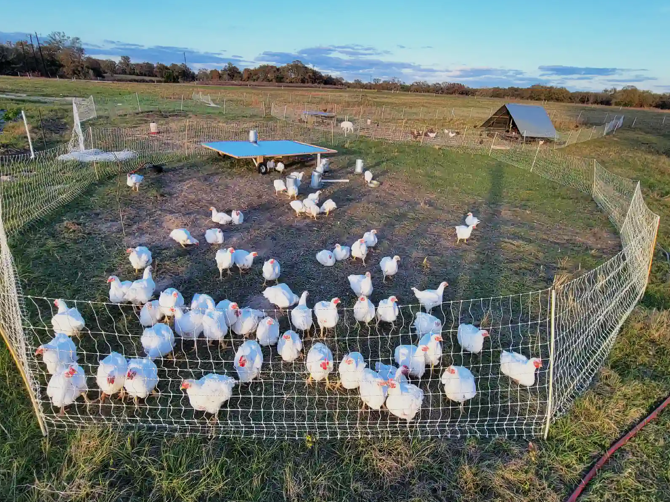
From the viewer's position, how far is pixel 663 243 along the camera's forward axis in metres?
8.82

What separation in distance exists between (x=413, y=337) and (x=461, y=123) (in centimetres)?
2410

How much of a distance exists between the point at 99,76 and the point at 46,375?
193 ft

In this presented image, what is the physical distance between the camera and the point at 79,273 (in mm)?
6308

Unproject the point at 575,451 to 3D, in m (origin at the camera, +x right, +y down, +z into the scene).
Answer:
(2.36, 1.97, 3.80)

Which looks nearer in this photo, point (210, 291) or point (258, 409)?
point (258, 409)

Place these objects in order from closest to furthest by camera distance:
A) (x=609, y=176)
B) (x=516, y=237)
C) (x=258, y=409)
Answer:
(x=258, y=409)
(x=516, y=237)
(x=609, y=176)

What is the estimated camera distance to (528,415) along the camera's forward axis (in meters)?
4.23

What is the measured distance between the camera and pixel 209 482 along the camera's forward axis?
11.1ft

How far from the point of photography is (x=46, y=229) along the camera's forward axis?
7.60 m

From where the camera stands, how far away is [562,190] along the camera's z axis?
41.4 feet

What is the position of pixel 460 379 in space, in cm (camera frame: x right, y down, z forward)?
(134, 137, 414)

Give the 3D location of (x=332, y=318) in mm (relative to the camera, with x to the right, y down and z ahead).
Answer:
(-36, 873, 5041)

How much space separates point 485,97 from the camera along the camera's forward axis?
6133 cm

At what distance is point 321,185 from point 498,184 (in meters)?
5.97

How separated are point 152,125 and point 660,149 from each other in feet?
84.9

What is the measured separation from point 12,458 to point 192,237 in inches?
176

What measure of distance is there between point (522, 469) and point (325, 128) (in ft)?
63.4

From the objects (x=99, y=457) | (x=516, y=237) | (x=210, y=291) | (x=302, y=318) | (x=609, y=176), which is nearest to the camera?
(x=99, y=457)

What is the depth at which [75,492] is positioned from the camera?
3.20m

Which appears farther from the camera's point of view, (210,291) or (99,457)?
(210,291)

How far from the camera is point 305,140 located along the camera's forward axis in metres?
17.5

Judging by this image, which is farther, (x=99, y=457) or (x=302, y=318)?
(x=302, y=318)
